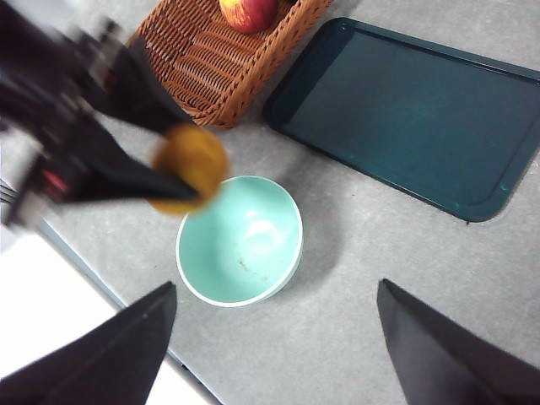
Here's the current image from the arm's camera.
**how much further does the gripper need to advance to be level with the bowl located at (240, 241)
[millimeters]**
about 250 millimeters

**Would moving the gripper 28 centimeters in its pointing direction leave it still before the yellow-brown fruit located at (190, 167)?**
no

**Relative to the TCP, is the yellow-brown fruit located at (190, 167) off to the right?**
no

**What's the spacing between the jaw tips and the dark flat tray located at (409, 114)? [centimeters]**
about 31.9 centimeters

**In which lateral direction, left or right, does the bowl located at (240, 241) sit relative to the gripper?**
left

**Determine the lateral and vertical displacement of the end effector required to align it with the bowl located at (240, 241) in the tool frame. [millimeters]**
left by 38 millimeters; down by 111 millimeters

